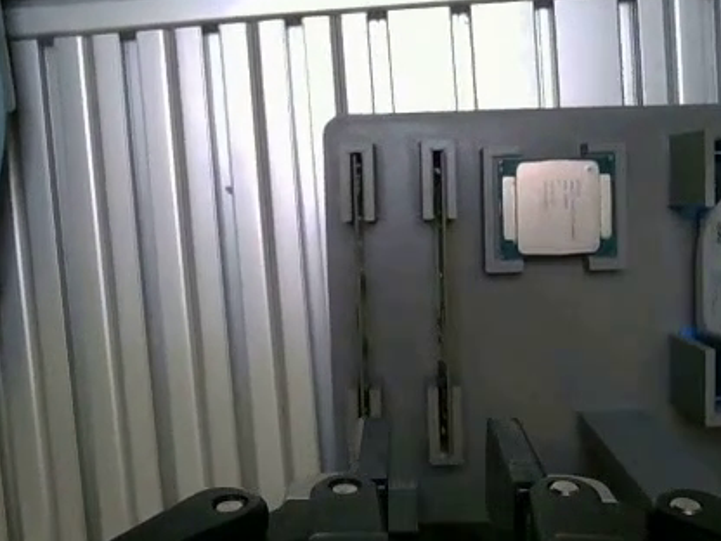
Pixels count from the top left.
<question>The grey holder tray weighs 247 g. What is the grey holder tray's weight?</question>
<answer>247 g</answer>
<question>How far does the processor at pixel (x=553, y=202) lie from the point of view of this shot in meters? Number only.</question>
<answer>0.303</answer>
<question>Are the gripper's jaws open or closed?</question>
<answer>open</answer>
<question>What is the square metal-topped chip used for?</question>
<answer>processing data in a computer</answer>
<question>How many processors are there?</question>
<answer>one</answer>
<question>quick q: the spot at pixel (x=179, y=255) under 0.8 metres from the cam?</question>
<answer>Yes.</answer>
